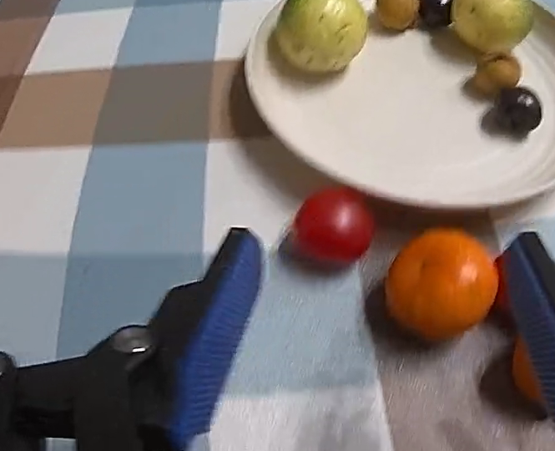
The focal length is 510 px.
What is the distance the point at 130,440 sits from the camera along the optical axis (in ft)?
0.210

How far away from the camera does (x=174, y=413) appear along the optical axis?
0.241 feet

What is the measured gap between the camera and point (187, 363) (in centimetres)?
8.0

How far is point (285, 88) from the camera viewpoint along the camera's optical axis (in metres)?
0.268

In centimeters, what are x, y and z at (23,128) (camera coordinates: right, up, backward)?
(-15.0, 4.7, -27.2)

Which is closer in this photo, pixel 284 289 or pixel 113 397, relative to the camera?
pixel 113 397

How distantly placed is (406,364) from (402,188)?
8.4 cm

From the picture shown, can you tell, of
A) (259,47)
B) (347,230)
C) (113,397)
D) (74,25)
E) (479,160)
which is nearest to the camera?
(113,397)

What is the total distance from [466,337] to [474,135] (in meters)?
0.110

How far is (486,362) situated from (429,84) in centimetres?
15.9

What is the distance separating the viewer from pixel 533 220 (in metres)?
0.223

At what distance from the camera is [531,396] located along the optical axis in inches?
6.62

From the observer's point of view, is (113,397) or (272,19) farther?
(272,19)

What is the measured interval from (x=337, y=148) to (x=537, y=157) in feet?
0.339

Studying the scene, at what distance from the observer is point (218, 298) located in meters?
0.096

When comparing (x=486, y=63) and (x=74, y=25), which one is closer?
(x=486, y=63)

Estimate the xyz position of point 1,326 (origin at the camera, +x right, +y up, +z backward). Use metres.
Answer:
(-0.127, -0.052, -0.208)

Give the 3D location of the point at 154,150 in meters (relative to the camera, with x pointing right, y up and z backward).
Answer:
(-0.064, 0.036, -0.259)

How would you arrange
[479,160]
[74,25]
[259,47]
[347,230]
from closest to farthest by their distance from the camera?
[347,230]
[479,160]
[259,47]
[74,25]

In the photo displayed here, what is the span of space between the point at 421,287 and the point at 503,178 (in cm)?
9.2

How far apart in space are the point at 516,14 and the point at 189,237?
21.1 centimetres

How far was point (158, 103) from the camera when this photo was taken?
0.910ft

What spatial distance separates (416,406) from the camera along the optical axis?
0.603ft
